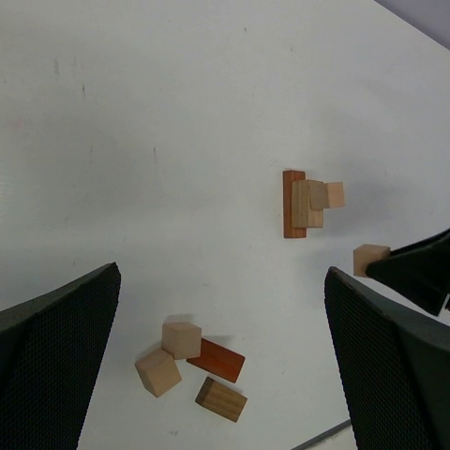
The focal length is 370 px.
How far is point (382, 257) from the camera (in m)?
0.378
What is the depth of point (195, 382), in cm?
40.8
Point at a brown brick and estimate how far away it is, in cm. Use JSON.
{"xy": [221, 399], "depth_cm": 41.1}
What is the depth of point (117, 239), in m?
0.356
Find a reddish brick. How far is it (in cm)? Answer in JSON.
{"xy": [216, 360], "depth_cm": 39.9}
